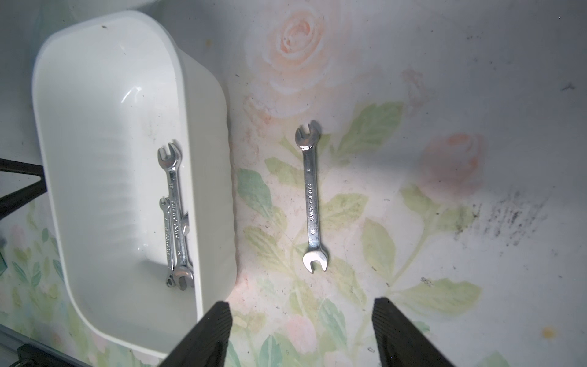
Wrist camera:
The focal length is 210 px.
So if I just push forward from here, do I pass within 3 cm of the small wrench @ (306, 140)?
No.

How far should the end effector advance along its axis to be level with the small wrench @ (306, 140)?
0.113 m.

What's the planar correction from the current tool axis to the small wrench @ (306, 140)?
Right 0.009 m / up 0.042 m.

